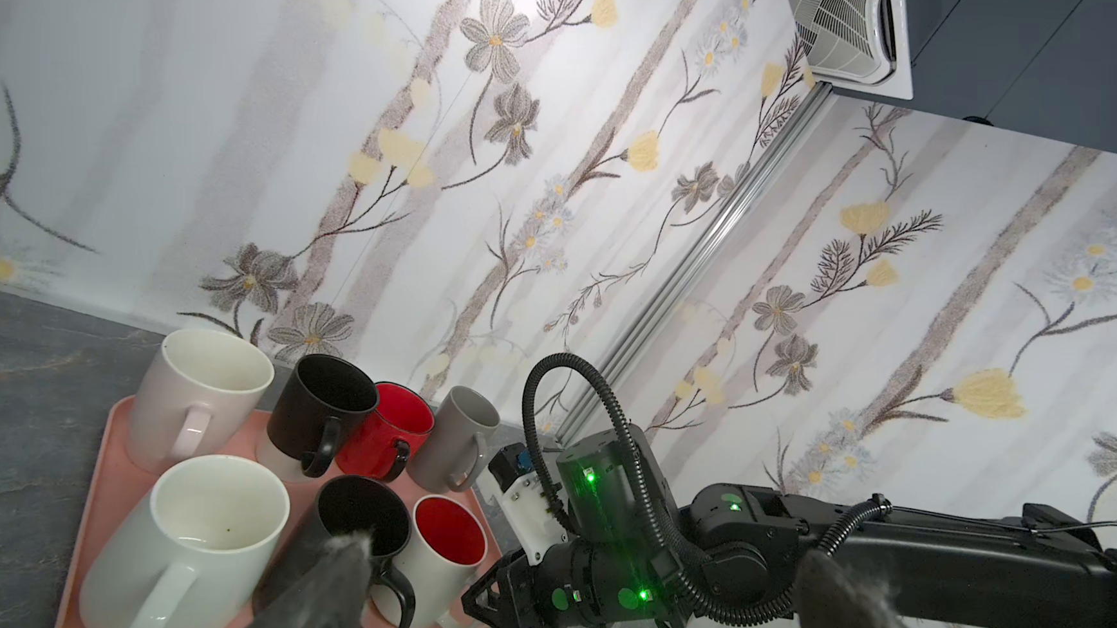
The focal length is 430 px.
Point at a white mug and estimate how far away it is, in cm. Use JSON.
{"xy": [172, 577], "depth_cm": 25.6}
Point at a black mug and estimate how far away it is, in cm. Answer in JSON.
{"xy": [356, 505], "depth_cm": 38.4}
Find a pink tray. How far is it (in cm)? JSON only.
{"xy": [121, 483], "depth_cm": 34.6}
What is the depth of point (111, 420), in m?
0.370
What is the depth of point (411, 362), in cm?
75.1
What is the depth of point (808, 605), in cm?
8.8
